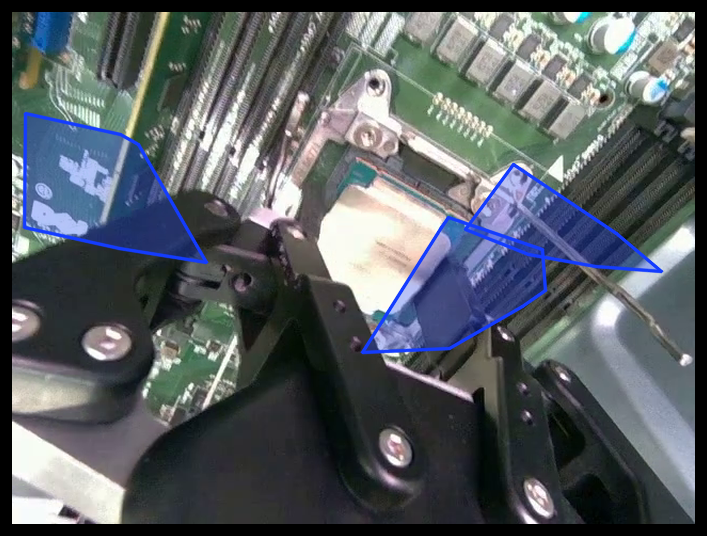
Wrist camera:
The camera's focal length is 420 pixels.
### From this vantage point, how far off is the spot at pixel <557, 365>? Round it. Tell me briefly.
Somewhere near 4 in.

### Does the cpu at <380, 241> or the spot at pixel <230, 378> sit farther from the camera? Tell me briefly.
That's the spot at pixel <230, 378>.

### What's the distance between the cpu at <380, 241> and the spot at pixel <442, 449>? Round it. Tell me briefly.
Best guess: 3 in.

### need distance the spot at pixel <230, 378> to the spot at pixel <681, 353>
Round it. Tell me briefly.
7 in

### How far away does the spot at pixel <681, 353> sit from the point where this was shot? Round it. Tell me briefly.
It's about 3 in away.

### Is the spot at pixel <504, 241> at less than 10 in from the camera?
yes

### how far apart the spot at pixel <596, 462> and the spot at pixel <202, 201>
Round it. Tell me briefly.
4 in

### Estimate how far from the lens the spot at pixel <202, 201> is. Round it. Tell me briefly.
Roughly 4 in.

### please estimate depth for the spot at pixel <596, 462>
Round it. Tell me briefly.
That's 4 in.

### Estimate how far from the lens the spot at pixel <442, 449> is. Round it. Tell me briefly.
About 3 in from the camera.

